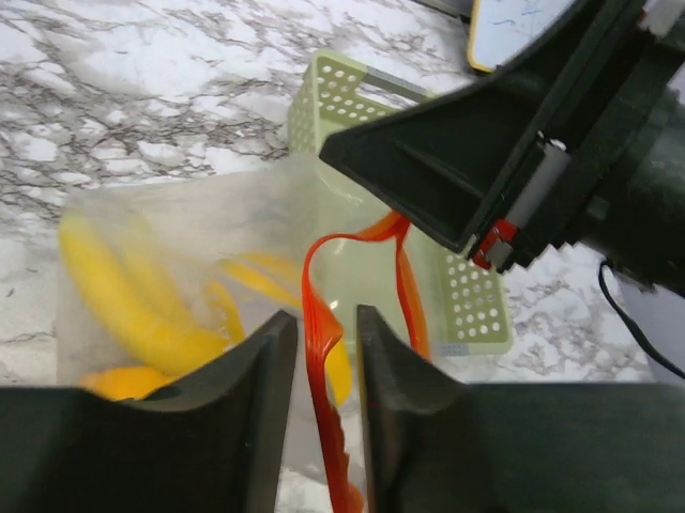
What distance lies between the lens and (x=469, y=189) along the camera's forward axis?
0.520 ft

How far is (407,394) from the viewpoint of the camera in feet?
0.235

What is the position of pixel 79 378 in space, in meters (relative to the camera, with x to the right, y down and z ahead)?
(-0.187, 0.082, 0.291)

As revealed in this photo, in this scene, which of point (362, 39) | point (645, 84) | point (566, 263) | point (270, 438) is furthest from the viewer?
point (566, 263)

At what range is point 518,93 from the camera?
0.145m

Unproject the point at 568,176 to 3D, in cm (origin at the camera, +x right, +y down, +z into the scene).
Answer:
(7.0, -2.7, 13.1)

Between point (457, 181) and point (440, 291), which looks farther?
point (440, 291)

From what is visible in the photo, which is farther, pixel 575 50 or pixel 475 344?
pixel 475 344

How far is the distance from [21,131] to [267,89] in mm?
235

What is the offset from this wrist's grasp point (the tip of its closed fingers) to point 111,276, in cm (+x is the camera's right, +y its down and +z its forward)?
(-16.7, -0.8, 16.0)

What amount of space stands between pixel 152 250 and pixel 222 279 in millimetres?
60

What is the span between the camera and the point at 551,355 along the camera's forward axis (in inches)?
22.20

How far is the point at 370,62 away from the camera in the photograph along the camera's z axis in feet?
1.875

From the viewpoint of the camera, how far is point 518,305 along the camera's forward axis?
56.2 centimetres

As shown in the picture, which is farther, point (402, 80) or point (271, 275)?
point (402, 80)

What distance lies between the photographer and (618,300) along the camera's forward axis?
0.706 m

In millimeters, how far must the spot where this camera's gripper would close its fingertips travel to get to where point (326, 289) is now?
269

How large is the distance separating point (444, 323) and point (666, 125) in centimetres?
36.9

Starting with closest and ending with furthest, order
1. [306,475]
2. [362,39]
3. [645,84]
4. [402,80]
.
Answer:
1. [645,84]
2. [306,475]
3. [402,80]
4. [362,39]

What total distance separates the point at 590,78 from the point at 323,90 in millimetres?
352

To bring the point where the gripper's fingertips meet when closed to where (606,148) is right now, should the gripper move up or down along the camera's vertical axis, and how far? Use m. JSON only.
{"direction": "up", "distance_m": 0.053}

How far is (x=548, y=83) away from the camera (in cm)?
14.1

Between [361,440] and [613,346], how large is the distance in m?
0.485

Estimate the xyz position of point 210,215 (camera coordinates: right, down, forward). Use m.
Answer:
(-0.124, -0.043, 0.381)

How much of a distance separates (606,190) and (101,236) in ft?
1.086

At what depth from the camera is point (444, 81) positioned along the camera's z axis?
2.127ft

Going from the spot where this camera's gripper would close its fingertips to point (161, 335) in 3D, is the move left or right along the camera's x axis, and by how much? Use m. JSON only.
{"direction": "left", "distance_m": 0.122}
